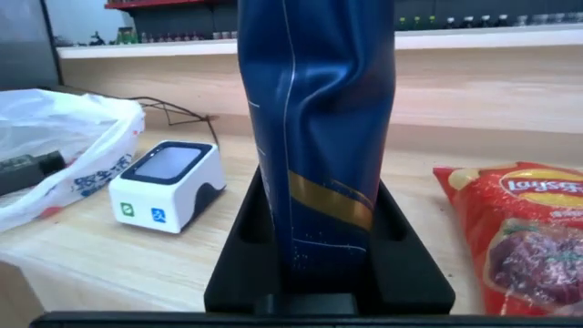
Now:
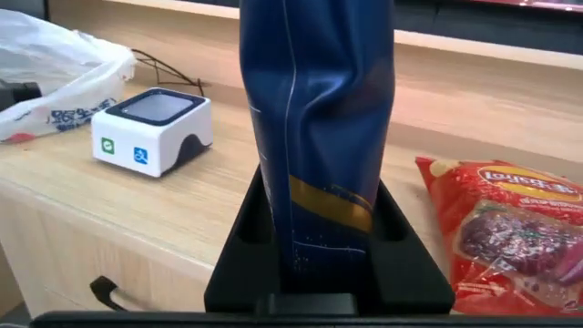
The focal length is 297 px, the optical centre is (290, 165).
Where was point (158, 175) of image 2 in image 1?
[177, 231]
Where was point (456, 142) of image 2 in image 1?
[476, 137]
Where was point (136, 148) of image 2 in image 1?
[153, 209]
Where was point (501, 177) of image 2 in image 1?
[526, 185]
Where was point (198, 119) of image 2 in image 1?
[208, 166]
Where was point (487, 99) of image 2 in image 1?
[502, 87]
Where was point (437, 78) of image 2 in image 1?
[444, 74]
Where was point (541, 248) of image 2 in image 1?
[580, 271]
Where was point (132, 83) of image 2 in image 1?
[145, 131]
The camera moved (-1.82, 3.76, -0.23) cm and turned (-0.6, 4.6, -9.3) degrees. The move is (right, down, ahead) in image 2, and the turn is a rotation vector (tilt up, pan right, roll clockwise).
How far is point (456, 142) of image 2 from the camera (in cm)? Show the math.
Same point in image 1: (476, 137)
Lens distortion: small
Without the rotation = (476, 137) rotated by (0.6, -4.6, 9.3) degrees = (447, 162)
Parallax in y = 162 - 142 = 20 px
Pixels from centre = 162 - 165 = -3 px
Depth = (focal length * move down - pixels from centre * move ahead) / parallax = (297 * 3.76 - (-3) * (-0.23)) / 20 = (1116.72 - 0.69) / 20 = 1116.03 / 20 = 55.8 cm
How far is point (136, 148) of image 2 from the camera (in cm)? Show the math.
Same point in image 1: (153, 209)
Lens distortion: small
Without the rotation = (153, 209) rotated by (0.6, -4.6, 9.3) degrees = (118, 182)
Parallax in y = 182 - 148 = 34 px
Pixels from centre = 182 - 165 = 17 px
Depth = (focal length * move down - pixels from centre * move ahead) / parallax = (297 * 3.76 - 17 * (-0.23)) / 34 = (1116.72 - (-3.91)) / 34 = 1120.63 / 34 = 33.0 cm
